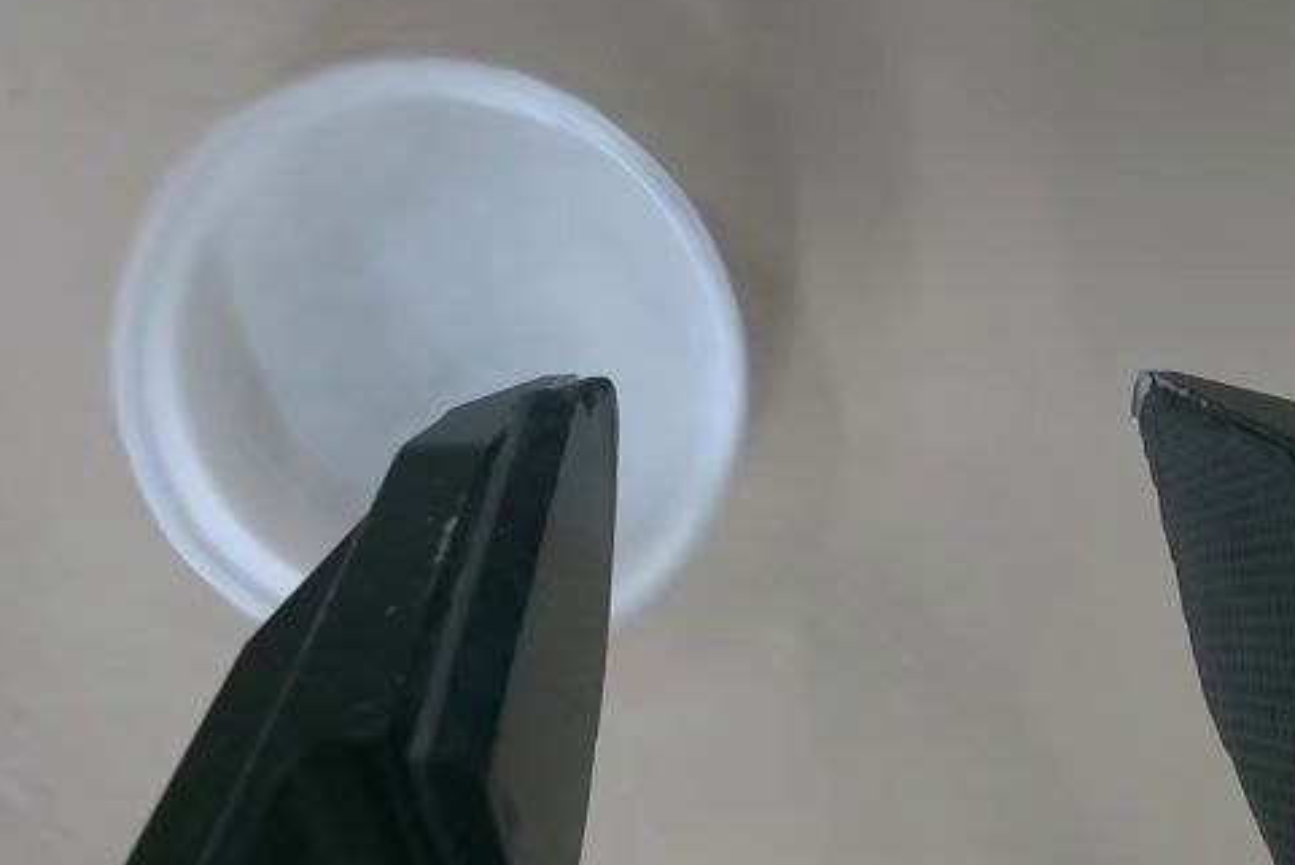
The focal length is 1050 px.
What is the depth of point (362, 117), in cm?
12.7
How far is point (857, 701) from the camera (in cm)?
13.2
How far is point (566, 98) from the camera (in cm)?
12.7
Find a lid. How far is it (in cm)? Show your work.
Position in the image: (426, 332)
Opposite edges: (111, 335), (744, 345)
Apparent size = √((744 − 111)² + (345 − 335)²) = 633 px
Actual size ≈ 7.6 cm
Distance = focal length × actual size ÷ apparent size = 1050 × 7.6 ÷ 633 = 12.6 cm
